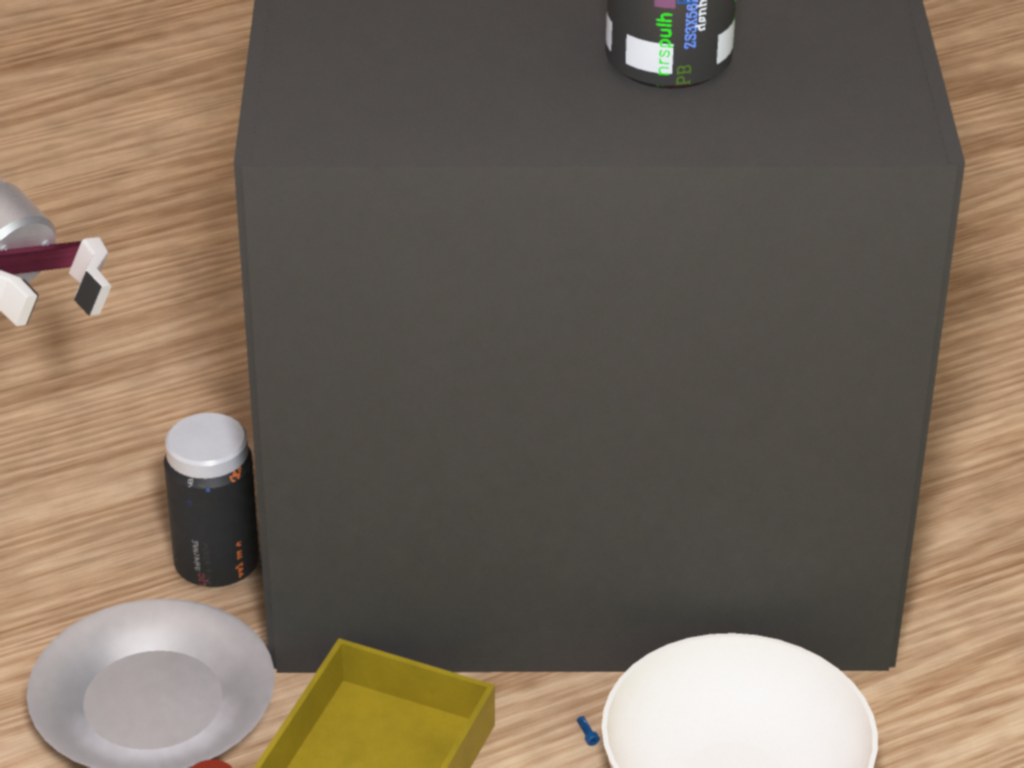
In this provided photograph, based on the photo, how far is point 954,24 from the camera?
2.43 m

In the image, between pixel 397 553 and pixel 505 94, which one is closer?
pixel 505 94

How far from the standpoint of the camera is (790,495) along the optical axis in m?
1.67

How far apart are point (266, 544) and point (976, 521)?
1.738 feet

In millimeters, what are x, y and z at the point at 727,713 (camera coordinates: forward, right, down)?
(1723, 142, 217)

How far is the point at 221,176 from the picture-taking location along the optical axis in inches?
87.60

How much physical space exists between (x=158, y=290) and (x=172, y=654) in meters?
0.42

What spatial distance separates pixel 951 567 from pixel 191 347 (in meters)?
0.61

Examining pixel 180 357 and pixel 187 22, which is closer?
pixel 180 357

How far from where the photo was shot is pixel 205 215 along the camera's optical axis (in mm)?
2180

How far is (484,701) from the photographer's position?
1691mm

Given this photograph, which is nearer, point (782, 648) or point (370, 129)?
point (370, 129)

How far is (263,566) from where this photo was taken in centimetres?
170.7

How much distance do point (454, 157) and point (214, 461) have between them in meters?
0.34

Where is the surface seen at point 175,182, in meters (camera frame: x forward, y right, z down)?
(2.217, -0.285, -0.171)

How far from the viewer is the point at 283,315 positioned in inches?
62.00

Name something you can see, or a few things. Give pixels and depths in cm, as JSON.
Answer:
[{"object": "bolt", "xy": [588, 732], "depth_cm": 171.2}]

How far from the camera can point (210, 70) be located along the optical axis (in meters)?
2.36
